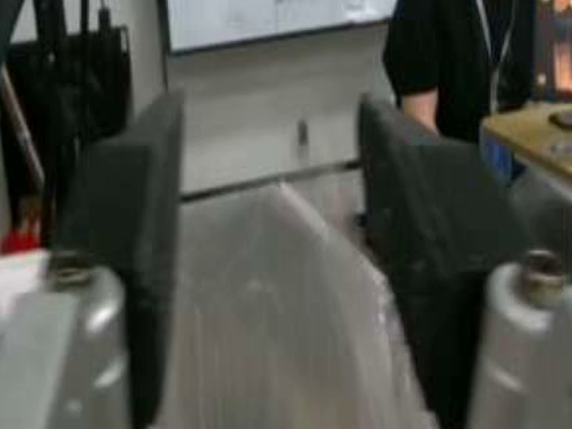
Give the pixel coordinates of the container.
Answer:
(269,326)

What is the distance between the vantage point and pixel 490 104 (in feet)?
5.638

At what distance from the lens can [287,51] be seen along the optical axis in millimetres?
2843

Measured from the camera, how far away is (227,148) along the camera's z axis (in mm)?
2874

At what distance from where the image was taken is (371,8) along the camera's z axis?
8.793 ft

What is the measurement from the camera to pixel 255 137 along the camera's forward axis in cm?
290.0

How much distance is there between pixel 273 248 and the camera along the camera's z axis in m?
0.367
